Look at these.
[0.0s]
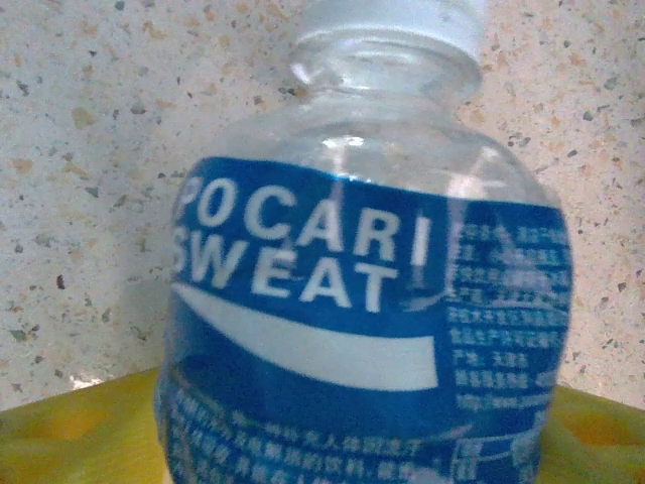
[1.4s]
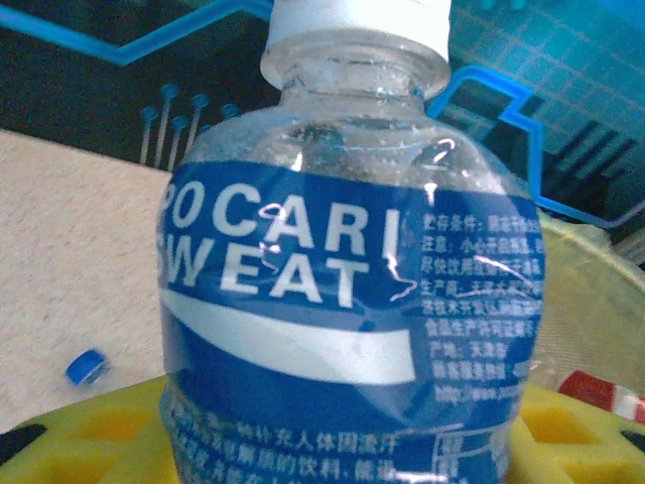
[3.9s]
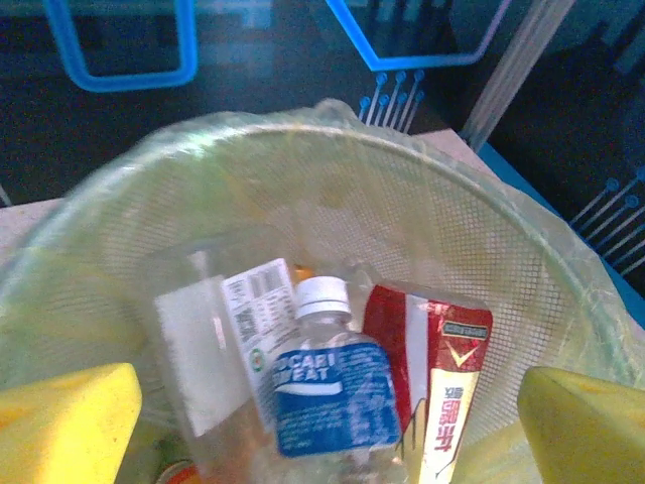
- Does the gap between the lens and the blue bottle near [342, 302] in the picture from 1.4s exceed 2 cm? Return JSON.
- {"answer": true}
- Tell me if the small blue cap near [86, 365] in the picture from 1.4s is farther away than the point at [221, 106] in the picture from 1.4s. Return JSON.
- {"answer": false}
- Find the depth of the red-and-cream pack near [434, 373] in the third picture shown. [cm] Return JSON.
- {"answer_cm": 21}
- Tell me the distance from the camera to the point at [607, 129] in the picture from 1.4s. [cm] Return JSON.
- {"answer_cm": 57}
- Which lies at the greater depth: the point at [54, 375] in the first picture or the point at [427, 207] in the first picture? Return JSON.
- {"answer": "point at [54, 375] in the first picture"}
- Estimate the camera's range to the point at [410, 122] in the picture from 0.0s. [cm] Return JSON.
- {"answer_cm": 9}
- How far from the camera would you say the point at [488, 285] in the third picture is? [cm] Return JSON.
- {"answer_cm": 24}
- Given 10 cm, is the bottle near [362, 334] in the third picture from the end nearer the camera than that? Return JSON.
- {"answer": true}
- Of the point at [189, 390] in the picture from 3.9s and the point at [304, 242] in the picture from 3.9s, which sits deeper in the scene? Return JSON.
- {"answer": "point at [304, 242] in the picture from 3.9s"}
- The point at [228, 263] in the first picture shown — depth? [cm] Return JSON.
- {"answer_cm": 6}
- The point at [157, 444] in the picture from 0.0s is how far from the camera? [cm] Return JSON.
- {"answer_cm": 7}
